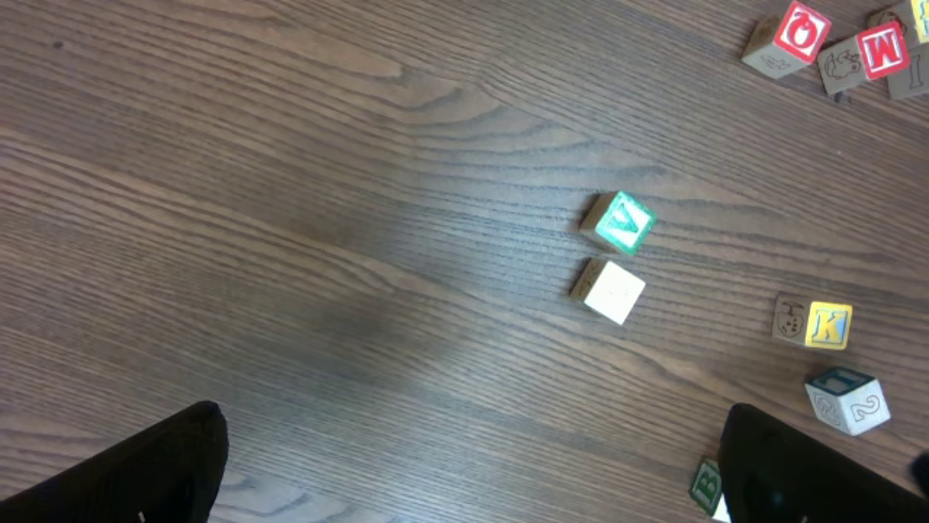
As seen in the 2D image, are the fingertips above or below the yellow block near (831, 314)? Below.
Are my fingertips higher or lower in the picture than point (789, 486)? Higher.
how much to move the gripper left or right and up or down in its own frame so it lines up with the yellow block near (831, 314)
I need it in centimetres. Right 23.7 centimetres and down 9.1 centimetres.
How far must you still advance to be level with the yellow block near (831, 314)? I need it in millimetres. 187 millimetres.
